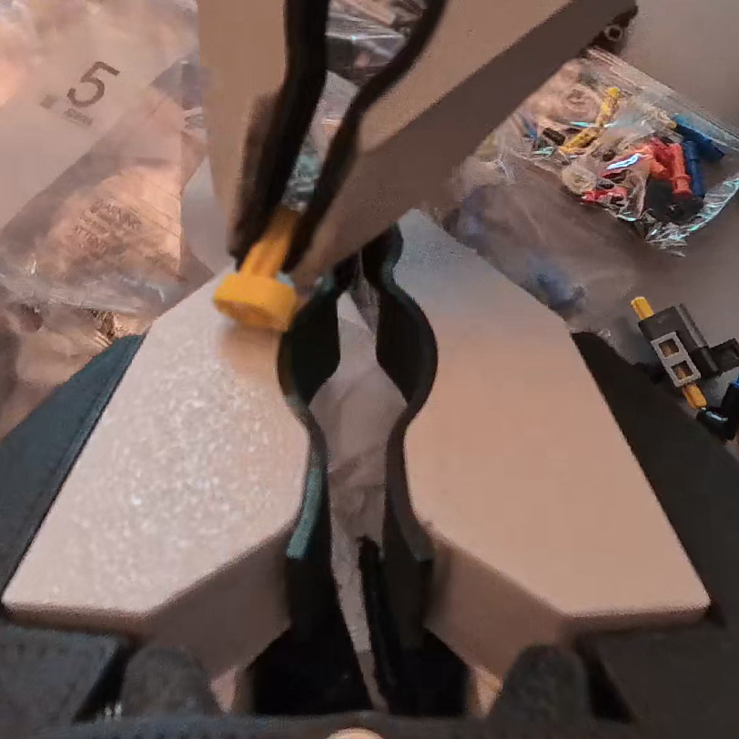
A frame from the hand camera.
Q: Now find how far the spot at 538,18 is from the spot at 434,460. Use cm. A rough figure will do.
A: 5
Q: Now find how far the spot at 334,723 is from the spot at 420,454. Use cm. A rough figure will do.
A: 3
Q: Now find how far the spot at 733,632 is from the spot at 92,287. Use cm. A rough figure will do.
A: 19
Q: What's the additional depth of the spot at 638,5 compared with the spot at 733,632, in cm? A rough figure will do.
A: 23
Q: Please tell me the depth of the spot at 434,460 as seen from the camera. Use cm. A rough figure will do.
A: 8
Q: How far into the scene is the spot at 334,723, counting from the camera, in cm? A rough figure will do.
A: 6
